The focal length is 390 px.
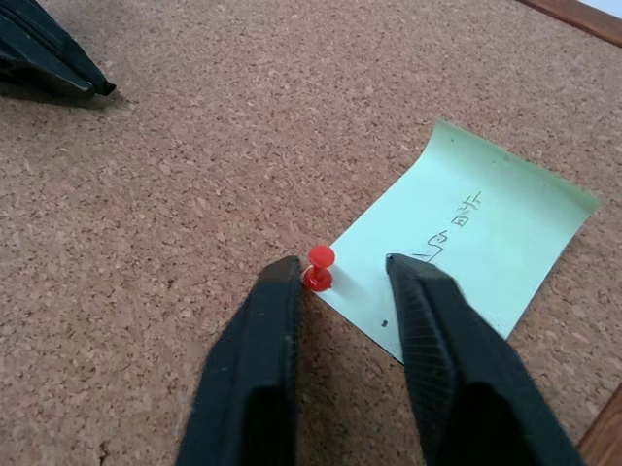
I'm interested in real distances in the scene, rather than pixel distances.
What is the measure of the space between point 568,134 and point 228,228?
0.123 m

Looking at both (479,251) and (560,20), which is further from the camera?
(560,20)

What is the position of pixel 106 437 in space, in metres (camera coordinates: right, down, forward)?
(-0.043, 0.044, 0.082)

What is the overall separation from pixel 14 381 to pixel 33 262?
32 mm

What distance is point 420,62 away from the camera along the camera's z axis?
15.6cm

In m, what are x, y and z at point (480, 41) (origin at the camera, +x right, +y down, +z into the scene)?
(0.076, -0.084, 0.165)

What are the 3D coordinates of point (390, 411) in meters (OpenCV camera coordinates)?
(0.019, 0.040, 0.086)

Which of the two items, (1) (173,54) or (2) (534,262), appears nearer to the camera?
(2) (534,262)

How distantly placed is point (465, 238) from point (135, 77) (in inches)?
5.33

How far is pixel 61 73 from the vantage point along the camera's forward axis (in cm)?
12.8

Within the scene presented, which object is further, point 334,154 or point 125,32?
point 125,32

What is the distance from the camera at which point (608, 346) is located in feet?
0.309

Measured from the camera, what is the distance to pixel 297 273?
9.4 centimetres

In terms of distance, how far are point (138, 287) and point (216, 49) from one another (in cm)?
10.9

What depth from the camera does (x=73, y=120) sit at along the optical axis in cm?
13.6

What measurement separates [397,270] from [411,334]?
0.017 metres

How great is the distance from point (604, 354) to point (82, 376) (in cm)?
12.6

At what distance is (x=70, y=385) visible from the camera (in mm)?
88

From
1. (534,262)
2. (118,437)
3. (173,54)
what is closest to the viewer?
(118,437)

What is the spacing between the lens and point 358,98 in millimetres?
143

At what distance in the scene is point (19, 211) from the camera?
0.377 ft

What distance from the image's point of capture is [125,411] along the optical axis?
0.280 feet

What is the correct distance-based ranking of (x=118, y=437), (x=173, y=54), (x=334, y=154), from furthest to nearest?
(x=173, y=54) > (x=334, y=154) > (x=118, y=437)
